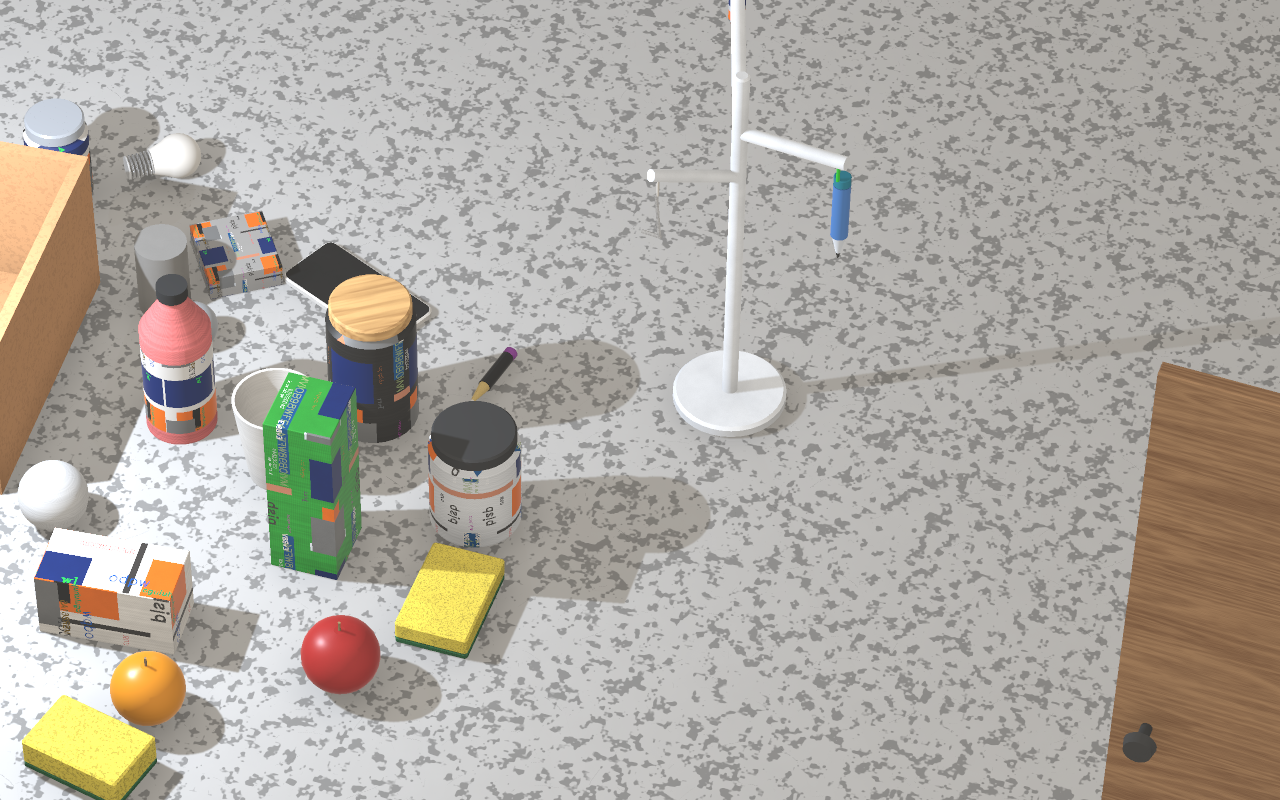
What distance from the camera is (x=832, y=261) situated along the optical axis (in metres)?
4.72

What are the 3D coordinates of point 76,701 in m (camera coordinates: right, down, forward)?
(-0.510, 0.273, 4.253)

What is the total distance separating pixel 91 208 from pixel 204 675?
0.54 meters

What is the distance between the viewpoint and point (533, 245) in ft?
15.51

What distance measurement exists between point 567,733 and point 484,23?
984mm

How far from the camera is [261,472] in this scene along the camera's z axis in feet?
14.65

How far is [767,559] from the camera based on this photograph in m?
4.43

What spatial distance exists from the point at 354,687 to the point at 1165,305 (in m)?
0.95

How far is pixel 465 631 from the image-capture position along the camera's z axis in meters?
4.33

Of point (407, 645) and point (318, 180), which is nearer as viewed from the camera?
point (407, 645)

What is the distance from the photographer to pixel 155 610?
430.0 cm

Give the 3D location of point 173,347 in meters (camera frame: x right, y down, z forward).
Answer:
(-0.441, -0.050, 4.437)

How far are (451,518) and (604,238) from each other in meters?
0.45

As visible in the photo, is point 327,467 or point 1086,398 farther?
point 1086,398

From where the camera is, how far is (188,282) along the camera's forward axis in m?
4.64

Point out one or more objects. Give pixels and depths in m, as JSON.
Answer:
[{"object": "jar", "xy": [474, 474], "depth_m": 4.364}, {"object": "box", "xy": [312, 475], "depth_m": 4.313}]

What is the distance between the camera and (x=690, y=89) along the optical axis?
16.062 ft
